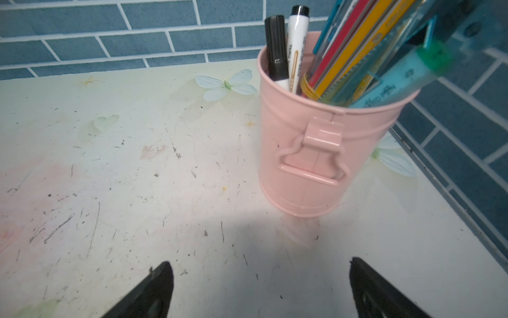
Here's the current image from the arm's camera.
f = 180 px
fingertips to the pink cup seen at [307, 154] along approach axis = 41 mm
lateral move to align with the pink cup seen at [307, 154] = 31 mm right
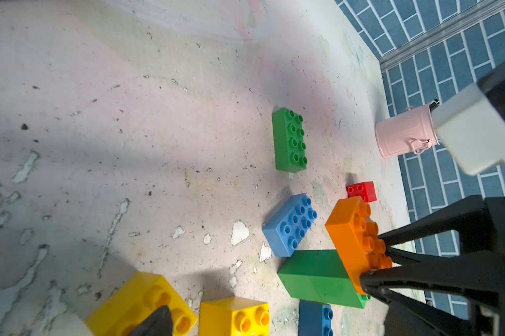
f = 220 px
fingertips to the green brick seen at [316, 279] along approach axis = 74 mm
lateral move to align with the green brick seen at [316, 279] = 32 mm right
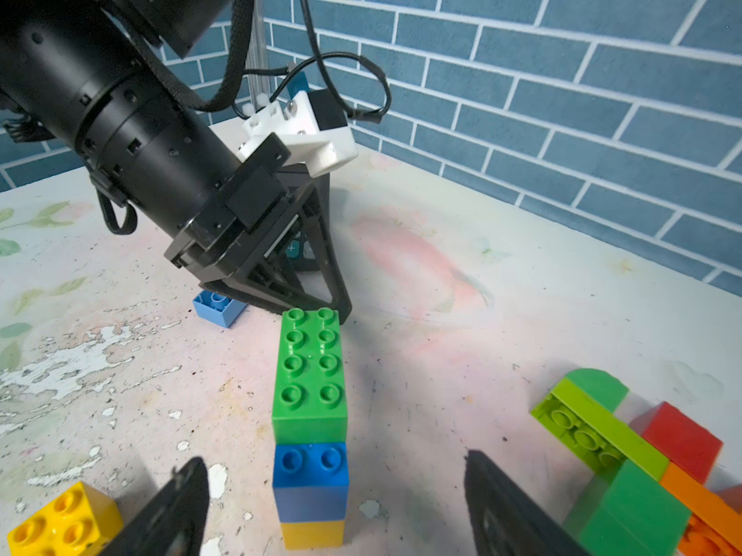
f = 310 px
fingertips to the long green brick seen at [309, 376] along approach axis = 42 mm
lateral move to align with the long green brick seen at [309, 376] = 9 mm left
